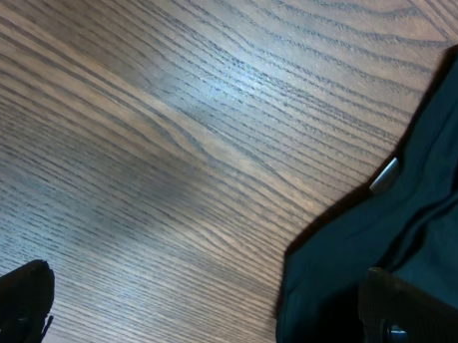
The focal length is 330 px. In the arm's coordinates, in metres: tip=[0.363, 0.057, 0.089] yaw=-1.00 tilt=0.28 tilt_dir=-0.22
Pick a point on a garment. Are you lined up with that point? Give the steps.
Garment: pixel (437, 229)
Spot straight below the gripper: (174, 179)
Error right in the picture ≈ 0.189 m
Error up in the picture ≈ -0.049 m
Picture right, in the arm's axes = (cos(yaw), sin(yaw)) = (cos(-1.00), sin(-1.00)) = (0.540, -0.841)
Picture up, in the arm's axes = (-sin(yaw), cos(yaw)) = (0.841, 0.540)
Move = error right * picture right + error up * picture up = 0.189 * (0.540, -0.841) + (-0.049) * (0.841, 0.540) = (0.061, -0.185) m
Goal = tip + move = (0.363, 0.057) + (0.061, -0.185) = (0.424, -0.128) m
Length of the move = sqrt(0.061^2 + (-0.185)^2) = 0.195 m
Lined up (within 0.02 m)? 0.195 >= 0.02, so no
